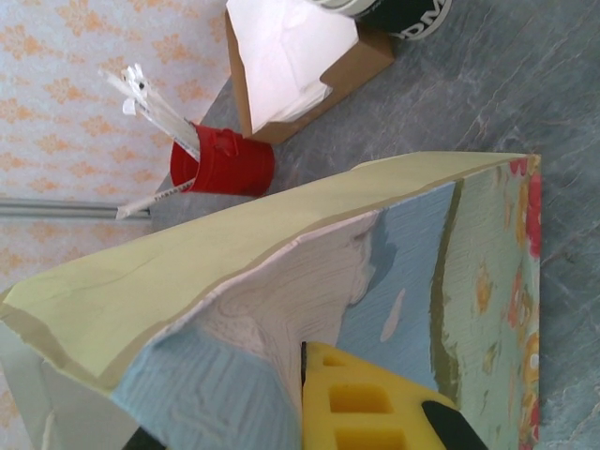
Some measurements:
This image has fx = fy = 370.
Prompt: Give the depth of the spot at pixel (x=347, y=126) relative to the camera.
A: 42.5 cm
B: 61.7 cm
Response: A: 42.5 cm

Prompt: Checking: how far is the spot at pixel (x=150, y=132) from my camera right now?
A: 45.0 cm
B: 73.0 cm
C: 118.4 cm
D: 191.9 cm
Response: B: 73.0 cm

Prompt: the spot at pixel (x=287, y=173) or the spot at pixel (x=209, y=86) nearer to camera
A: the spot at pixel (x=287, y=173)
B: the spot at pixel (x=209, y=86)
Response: A: the spot at pixel (x=287, y=173)

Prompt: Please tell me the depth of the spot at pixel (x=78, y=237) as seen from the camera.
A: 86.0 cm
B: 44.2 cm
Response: A: 86.0 cm

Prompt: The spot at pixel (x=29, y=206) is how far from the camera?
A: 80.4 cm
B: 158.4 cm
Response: A: 80.4 cm

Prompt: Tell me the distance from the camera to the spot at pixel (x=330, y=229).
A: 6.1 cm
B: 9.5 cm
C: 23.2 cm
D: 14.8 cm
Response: B: 9.5 cm

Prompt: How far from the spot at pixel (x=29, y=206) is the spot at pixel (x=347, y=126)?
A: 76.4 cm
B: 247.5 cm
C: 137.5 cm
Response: A: 76.4 cm

